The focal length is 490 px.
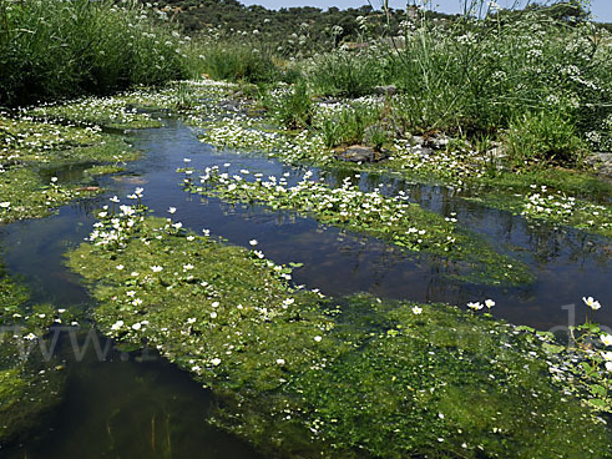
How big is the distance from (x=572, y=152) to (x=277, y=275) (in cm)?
614

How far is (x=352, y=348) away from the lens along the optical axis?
315cm

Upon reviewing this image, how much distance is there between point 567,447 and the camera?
2.47 meters

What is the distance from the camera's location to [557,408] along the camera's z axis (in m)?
2.73

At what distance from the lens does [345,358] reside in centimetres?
305

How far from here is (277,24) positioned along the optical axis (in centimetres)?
4399

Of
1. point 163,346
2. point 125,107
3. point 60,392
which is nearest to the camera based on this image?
point 60,392

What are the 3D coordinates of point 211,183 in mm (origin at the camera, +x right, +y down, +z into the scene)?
(-1296, -620, 6639)

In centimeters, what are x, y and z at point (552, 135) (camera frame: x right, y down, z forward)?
(386, -147, 787)

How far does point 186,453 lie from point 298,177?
5388mm

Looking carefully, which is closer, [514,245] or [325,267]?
[325,267]

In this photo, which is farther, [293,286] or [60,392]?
[293,286]

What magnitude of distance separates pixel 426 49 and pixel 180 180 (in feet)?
17.4

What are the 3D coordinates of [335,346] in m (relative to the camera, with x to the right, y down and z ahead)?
(0.19, 0.75, 3.17)

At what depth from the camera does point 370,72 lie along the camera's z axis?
47.9 ft

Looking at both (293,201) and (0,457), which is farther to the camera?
(293,201)

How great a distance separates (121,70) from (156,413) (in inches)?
599

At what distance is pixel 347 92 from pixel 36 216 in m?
11.5

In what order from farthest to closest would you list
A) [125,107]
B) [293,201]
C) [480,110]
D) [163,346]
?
[125,107] → [480,110] → [293,201] → [163,346]

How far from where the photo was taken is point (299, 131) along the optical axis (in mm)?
10871

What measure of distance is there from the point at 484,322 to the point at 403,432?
136 centimetres

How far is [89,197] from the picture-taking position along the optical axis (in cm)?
572

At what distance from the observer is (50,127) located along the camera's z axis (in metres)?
8.96
